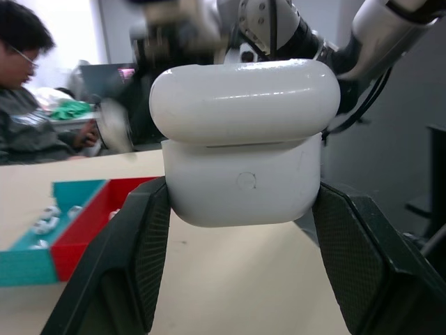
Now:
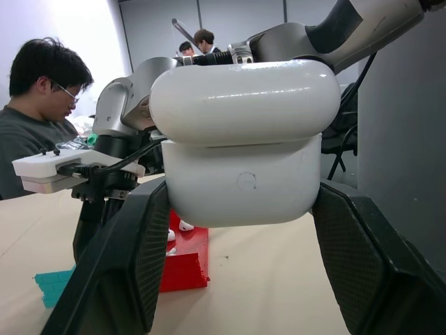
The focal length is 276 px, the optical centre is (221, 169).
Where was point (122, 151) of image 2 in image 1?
moved
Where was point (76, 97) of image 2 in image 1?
[34, 62]
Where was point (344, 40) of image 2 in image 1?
moved
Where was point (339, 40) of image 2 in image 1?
moved
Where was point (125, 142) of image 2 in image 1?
moved
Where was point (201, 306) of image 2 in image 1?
hidden
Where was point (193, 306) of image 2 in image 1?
hidden
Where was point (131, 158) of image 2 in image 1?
moved
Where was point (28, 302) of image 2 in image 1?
out of view
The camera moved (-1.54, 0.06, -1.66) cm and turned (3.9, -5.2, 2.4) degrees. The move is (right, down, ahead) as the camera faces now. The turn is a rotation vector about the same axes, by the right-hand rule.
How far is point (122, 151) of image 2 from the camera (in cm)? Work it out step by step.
Match in image 1: it moved, so can't triangulate
Estimated depth ~ 29.0 cm
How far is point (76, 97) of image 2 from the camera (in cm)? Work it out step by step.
Match in image 1: (34, 62)
Lens distortion: small
With the camera's turn undone = (34, 62) rotated by (-3.9, 5.2, -2.4) degrees = (69, 95)
Shift in x = 69 - 76 = -7 px, too small to triangulate
Estimated depth ~ 95.6 cm
